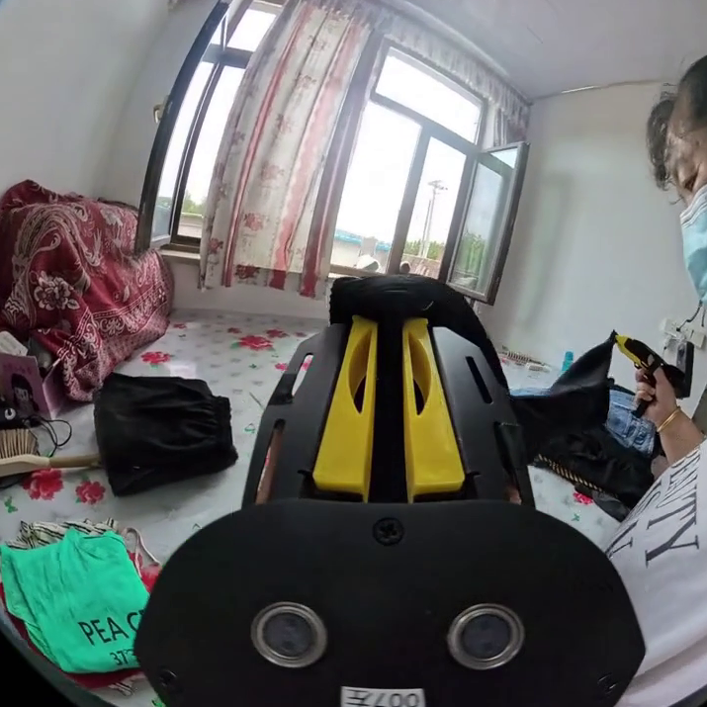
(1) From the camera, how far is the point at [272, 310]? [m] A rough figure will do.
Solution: I'd estimate 1.76 m.
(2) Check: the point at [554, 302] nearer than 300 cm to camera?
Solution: Yes
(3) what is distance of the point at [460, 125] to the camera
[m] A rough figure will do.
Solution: The point at [460, 125] sits about 1.72 m away.
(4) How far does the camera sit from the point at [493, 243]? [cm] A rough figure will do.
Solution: Roughly 196 cm from the viewpoint.
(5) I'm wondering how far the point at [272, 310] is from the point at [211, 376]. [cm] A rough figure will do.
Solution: The distance is about 81 cm.
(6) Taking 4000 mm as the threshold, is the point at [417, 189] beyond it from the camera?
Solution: No
